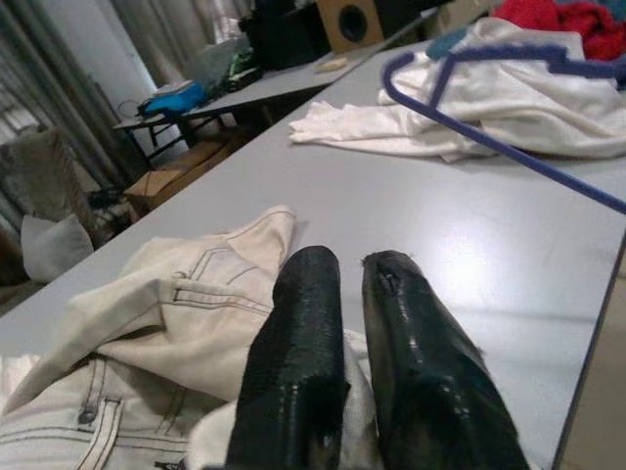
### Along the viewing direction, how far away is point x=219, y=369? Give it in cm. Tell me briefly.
Point x=219, y=369 lies at roughly 20.0 cm from the camera.

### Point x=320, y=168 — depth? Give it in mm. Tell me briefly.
Point x=320, y=168 has a depth from the camera of 590 mm.

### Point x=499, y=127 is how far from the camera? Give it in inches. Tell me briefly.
Looking through the camera, point x=499, y=127 is about 16.3 in away.

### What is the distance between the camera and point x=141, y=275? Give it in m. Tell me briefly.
Point x=141, y=275 appears at a camera distance of 0.295 m.

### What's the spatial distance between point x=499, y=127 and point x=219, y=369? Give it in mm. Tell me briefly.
From point x=499, y=127 to point x=219, y=369 it is 369 mm.

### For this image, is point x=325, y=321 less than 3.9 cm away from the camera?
no

